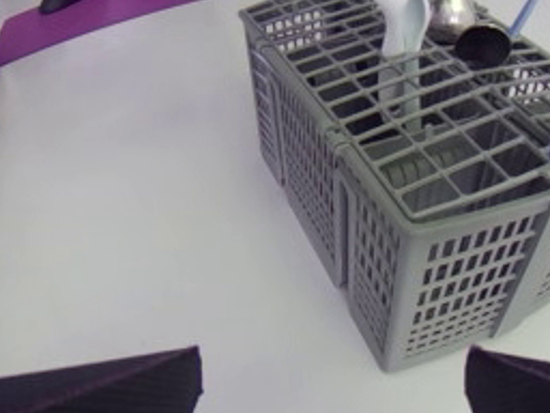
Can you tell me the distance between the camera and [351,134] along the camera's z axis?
7.79 inches

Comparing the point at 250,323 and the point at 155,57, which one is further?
the point at 155,57

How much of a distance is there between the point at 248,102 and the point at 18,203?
22.5 cm

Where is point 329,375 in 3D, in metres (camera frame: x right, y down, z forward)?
(0.028, 0.089, 0.247)

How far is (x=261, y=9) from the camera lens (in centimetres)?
30.5

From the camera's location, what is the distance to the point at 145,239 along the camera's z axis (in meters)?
0.332

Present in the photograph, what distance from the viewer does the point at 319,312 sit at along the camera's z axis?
27.6 cm

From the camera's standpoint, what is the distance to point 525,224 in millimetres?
176

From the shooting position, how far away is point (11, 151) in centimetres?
43.9

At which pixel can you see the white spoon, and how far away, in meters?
(402, 1), 0.192 meters

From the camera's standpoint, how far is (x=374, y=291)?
22.0 cm

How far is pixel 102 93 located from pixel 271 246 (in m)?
0.295

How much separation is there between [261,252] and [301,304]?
0.048 metres

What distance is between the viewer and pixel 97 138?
1.413 ft

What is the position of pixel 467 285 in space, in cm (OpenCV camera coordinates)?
(8.2, 3.3, 19.6)

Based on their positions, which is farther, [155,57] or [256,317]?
[155,57]

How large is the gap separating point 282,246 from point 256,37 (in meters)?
0.132

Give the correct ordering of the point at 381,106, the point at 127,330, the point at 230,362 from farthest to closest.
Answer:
the point at 127,330 → the point at 230,362 → the point at 381,106
